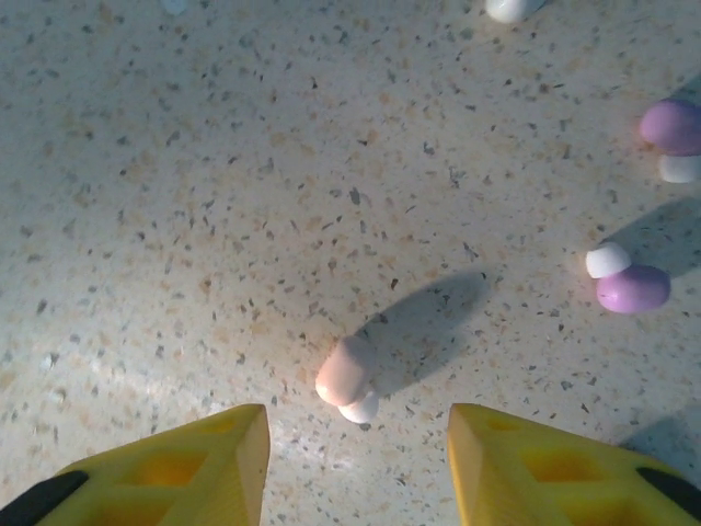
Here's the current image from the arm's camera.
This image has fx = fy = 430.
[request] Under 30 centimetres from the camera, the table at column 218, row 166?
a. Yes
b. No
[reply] a. Yes
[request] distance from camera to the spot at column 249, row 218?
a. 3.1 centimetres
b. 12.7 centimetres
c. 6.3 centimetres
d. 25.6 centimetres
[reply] b. 12.7 centimetres
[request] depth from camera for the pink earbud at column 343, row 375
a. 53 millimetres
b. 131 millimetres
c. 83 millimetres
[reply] b. 131 millimetres
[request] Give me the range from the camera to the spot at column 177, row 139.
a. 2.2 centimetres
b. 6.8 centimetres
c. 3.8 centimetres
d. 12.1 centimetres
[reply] d. 12.1 centimetres
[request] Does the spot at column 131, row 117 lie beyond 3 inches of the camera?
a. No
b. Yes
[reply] b. Yes
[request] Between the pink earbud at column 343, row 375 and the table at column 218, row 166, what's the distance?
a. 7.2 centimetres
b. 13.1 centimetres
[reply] a. 7.2 centimetres
